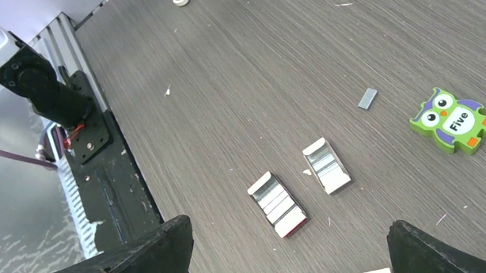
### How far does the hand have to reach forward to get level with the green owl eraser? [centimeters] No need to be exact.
For the fingertips to be even with the green owl eraser, the arm must advance 18 centimeters.

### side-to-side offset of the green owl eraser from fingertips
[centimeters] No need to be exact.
Laterally, the green owl eraser lies away from the gripper tips by 17 centimeters right.

